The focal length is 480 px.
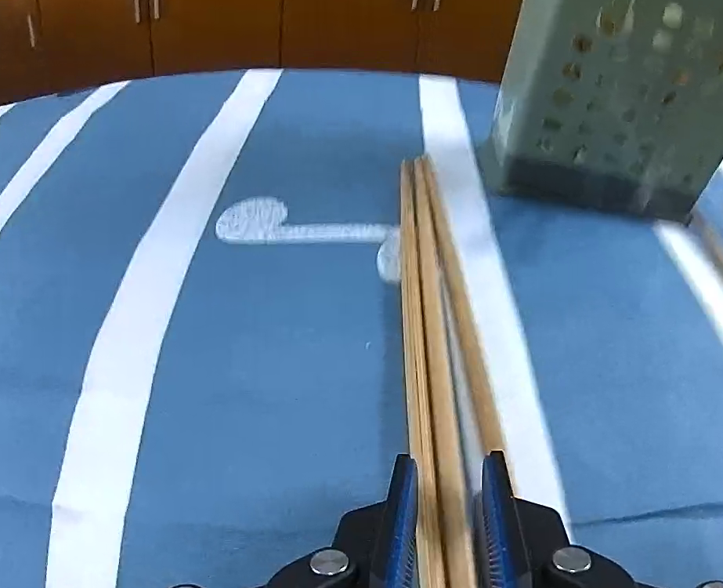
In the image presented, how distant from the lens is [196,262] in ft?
0.632

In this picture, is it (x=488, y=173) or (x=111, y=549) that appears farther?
(x=488, y=173)

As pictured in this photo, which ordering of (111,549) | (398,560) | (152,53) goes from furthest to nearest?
(152,53)
(111,549)
(398,560)

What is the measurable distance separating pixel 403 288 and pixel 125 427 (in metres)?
0.112

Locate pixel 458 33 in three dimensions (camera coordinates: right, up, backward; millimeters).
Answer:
(237, 736, -1197)

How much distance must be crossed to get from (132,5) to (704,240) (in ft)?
4.649

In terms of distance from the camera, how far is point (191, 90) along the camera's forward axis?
0.318 meters

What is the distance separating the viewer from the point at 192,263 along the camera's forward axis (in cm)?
19.2

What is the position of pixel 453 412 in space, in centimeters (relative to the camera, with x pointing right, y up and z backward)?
(2.8, -3.7, -14.5)

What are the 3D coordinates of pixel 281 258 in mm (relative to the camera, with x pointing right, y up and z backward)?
(-33, 15, -196)

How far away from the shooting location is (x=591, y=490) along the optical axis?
0.422ft

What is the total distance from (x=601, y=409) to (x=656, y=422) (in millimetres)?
23

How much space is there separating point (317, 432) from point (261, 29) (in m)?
1.312

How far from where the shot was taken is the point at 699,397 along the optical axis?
6.05 inches

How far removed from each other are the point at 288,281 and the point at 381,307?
38 millimetres

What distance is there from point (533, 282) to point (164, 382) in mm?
148

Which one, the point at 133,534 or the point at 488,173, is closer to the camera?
the point at 133,534

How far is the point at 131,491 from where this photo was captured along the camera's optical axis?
124 mm

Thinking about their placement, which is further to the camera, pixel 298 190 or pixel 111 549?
pixel 298 190

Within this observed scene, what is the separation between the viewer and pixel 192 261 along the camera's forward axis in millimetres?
193

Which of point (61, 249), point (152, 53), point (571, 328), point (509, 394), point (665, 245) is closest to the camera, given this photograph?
point (509, 394)

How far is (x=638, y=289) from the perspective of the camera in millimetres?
196

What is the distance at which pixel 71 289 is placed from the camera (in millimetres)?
180
